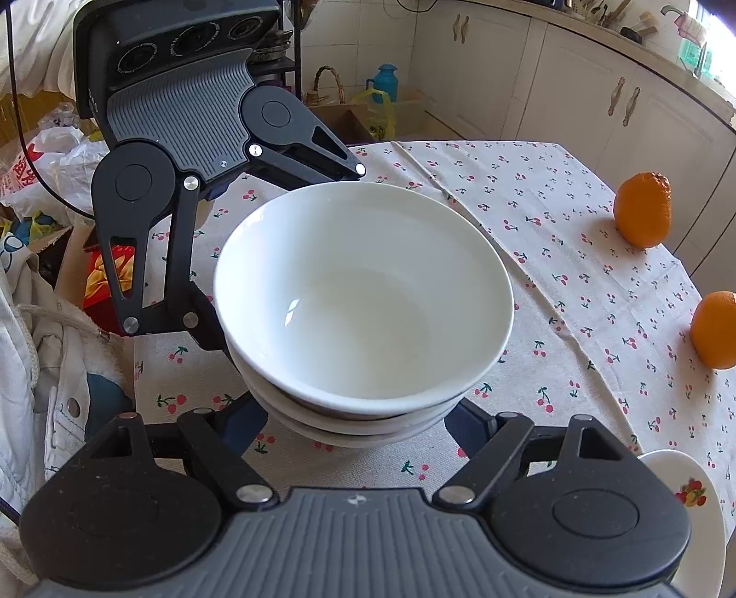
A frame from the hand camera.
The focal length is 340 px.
straight-line distance the spot at pixel [201, 300] to the spot at pixel [482, 493] (meters) = 0.132
the spot at pixel [446, 55]-the spot at pixel [457, 432] closer to camera = spot at pixel [457, 432]
nearest pick (the spot at pixel [379, 257], the spot at pixel [482, 493]) = spot at pixel [482, 493]
the spot at pixel [218, 149] camera range (meters) = 0.143
camera-to-spot at pixel [474, 74] distance (meters) = 1.147
